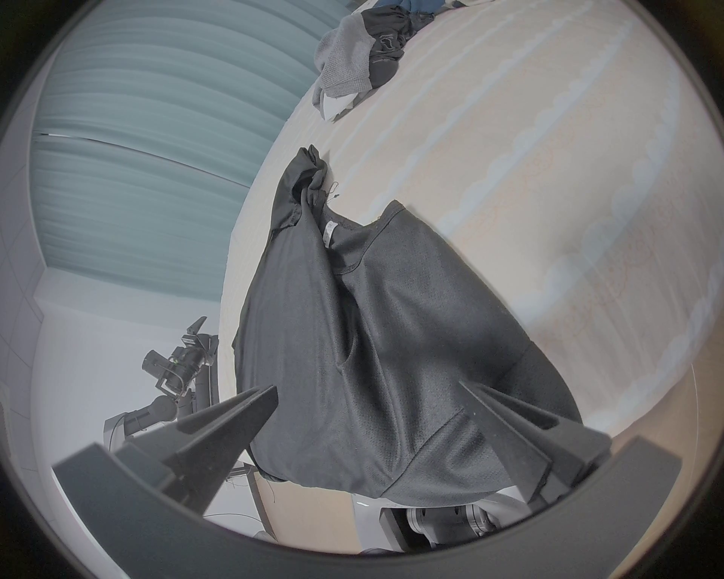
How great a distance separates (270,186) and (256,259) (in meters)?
0.293

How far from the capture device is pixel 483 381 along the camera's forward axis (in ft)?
0.286

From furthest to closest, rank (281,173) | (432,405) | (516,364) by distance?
1. (281,173)
2. (432,405)
3. (516,364)

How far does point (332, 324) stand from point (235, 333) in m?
0.541

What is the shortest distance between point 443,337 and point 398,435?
0.074 m

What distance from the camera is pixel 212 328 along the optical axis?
2028 mm

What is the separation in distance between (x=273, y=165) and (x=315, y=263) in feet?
2.299

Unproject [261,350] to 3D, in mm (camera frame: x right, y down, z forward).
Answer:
(-184, 110, 326)

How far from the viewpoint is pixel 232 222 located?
1.511 m

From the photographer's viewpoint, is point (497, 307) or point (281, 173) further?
point (281, 173)

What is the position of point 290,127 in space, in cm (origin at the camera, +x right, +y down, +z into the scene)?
(-30.1, -69.2, 65.3)

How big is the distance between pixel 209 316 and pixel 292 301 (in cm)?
261.2

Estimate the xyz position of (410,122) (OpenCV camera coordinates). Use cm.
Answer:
(5.1, -17.4, 16.2)

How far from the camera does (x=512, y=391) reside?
7.5cm

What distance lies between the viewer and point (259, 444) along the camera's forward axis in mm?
288

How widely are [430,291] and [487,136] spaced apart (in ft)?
0.404

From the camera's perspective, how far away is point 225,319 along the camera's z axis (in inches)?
29.53

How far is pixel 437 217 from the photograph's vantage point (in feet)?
0.420

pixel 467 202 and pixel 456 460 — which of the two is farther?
pixel 467 202

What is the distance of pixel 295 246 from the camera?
283 millimetres

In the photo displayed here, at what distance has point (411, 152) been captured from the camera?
155 millimetres

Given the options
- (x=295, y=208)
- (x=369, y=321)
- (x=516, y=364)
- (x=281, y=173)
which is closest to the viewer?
(x=516, y=364)

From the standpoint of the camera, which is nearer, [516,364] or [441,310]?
[516,364]
